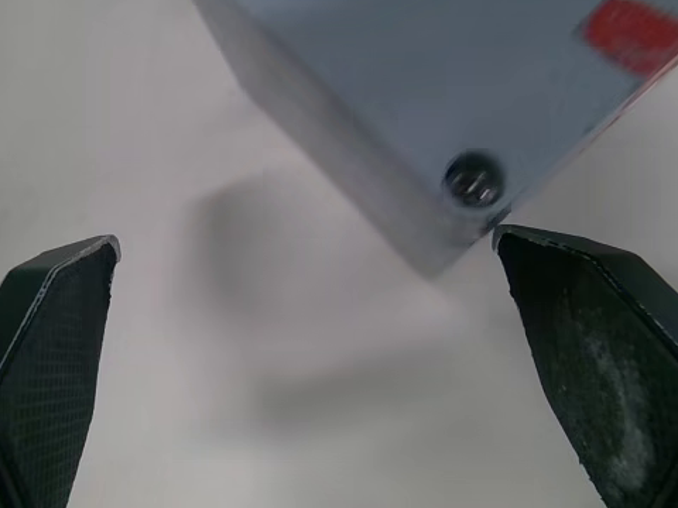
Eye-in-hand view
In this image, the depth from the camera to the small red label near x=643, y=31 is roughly 7.9 cm.
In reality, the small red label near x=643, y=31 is 1.3 cm wide.
